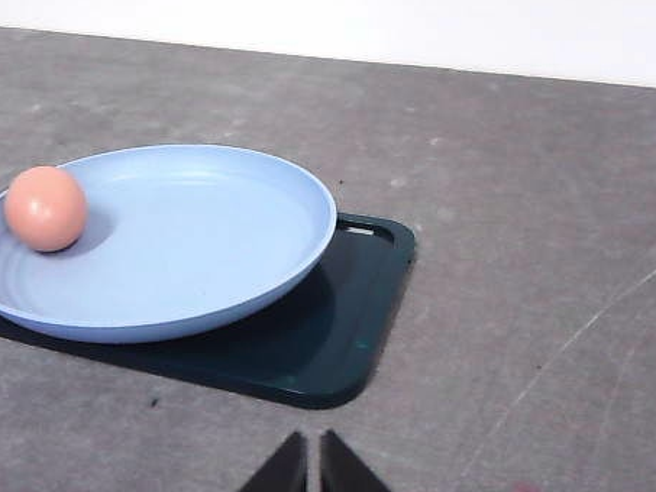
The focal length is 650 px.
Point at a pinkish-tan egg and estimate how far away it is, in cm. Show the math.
Location: (45, 201)
Edges: (45, 167), (45, 251)
Apparent size = 251 - 167 = 84 px
Physical size ≈ 4.9 cm
Depth = focal length · physical size / apparent size = 650 · 4.9 / 84 = 37.9 cm
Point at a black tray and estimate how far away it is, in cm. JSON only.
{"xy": [306, 352], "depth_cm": 30.9}
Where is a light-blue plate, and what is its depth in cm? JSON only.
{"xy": [200, 233], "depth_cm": 38.7}
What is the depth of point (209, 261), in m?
0.364
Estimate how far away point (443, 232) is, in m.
0.412
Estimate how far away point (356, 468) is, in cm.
10.6
